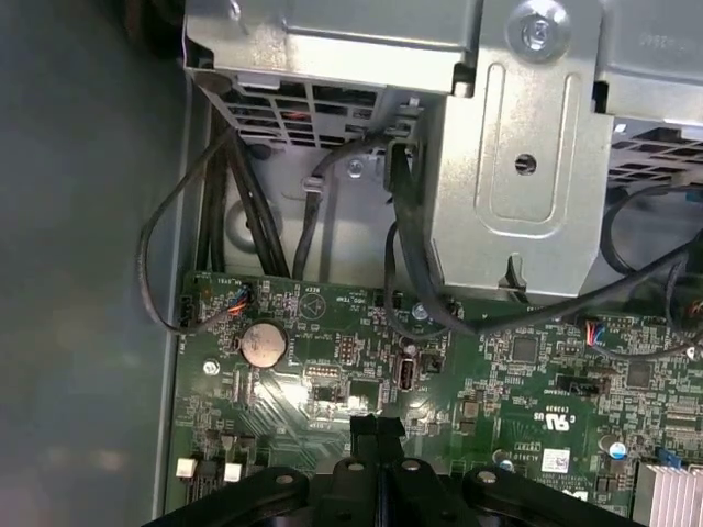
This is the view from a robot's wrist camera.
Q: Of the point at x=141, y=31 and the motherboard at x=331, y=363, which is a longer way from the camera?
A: the motherboard at x=331, y=363
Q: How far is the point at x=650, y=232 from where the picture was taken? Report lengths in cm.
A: 22.4 cm
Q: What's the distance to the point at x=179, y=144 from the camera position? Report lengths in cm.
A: 18.7 cm
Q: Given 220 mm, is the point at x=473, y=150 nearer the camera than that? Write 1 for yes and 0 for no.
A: 1
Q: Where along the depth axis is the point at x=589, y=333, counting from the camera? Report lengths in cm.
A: 19.1 cm
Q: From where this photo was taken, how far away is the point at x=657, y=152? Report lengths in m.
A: 0.156 m
